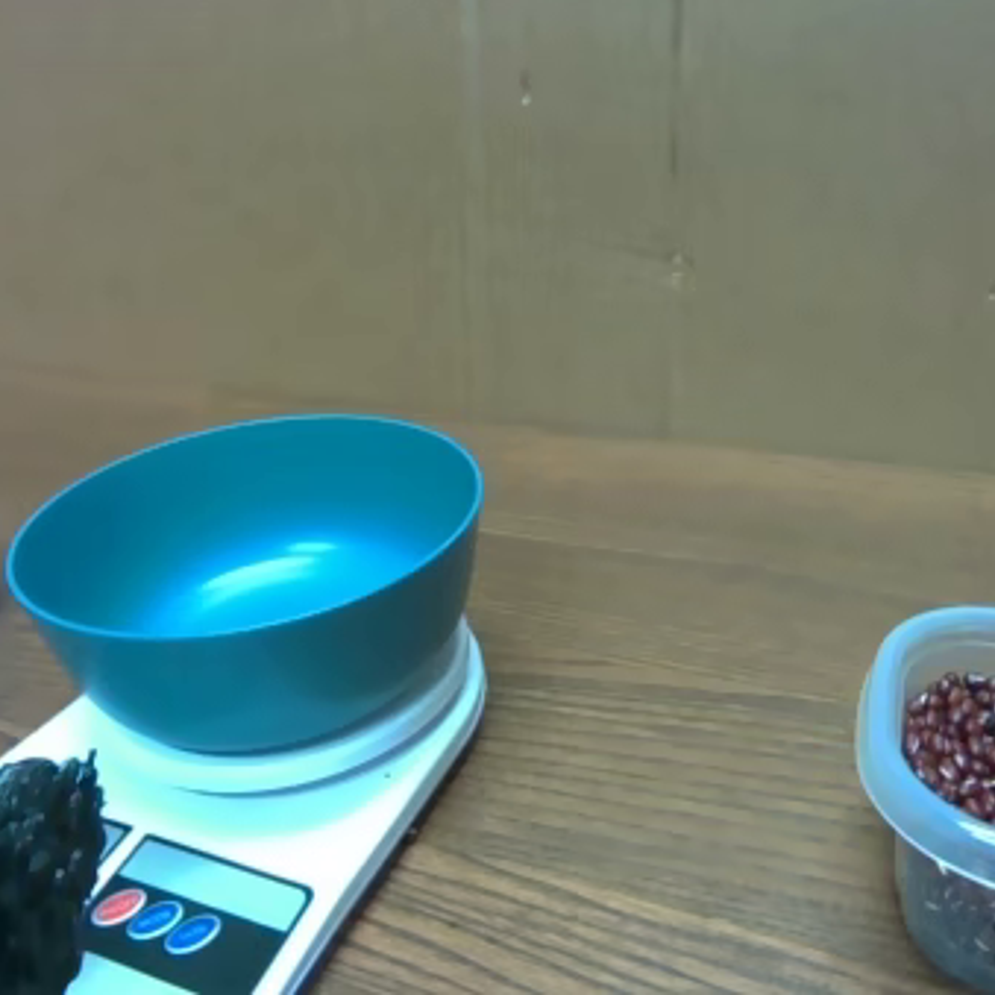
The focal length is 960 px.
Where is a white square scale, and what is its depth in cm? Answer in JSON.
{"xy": [248, 846], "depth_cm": 30.8}
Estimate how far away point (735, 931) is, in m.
0.30
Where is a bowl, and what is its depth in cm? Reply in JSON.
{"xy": [242, 570], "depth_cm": 42.0}
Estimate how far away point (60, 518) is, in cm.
35.9
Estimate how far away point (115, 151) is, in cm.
73.3
